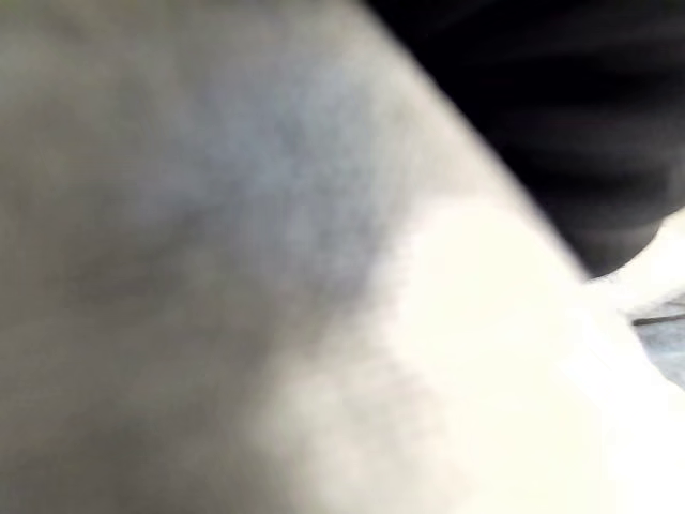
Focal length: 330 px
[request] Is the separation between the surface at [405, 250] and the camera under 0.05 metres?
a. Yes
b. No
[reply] b
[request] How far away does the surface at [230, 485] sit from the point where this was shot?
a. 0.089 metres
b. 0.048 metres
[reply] b
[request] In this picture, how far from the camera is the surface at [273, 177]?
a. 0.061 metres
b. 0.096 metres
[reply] a
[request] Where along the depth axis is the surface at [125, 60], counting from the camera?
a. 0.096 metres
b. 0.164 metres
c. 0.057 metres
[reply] c
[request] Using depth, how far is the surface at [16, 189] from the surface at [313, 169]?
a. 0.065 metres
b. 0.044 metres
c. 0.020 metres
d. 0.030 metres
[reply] b
